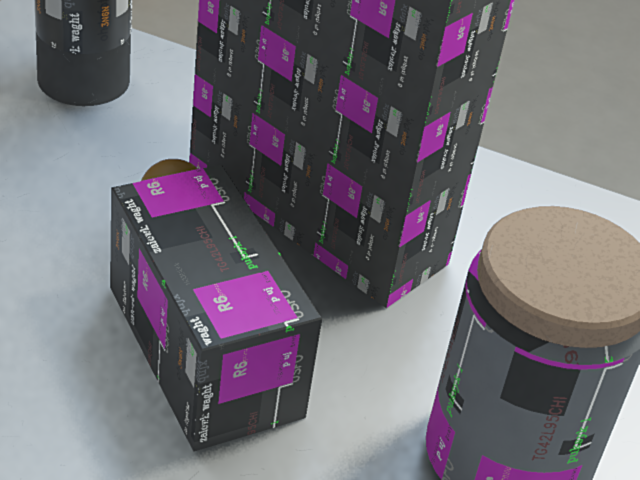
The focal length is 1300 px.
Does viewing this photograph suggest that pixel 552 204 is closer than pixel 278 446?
No

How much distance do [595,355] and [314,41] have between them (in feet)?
0.74

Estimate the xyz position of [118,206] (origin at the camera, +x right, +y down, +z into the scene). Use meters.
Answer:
(-0.102, -0.017, 0.659)

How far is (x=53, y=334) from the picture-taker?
26.81 inches

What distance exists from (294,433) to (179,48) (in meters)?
0.34

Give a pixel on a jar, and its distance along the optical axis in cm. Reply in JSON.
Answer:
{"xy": [539, 350], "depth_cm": 54.9}

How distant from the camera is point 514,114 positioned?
2519 millimetres

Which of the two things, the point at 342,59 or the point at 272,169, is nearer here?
the point at 342,59

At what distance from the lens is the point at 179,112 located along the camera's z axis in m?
0.84

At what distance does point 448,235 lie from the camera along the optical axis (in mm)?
734

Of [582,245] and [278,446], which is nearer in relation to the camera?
[582,245]

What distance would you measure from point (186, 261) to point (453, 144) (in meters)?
0.15

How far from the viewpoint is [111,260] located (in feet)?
2.28

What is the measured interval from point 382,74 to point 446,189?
8.5cm

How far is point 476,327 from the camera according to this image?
568 mm

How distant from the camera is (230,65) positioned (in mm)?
726

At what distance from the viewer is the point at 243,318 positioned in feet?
1.98

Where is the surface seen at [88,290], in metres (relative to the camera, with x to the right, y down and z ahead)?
(-0.126, 0.027, 0.708)
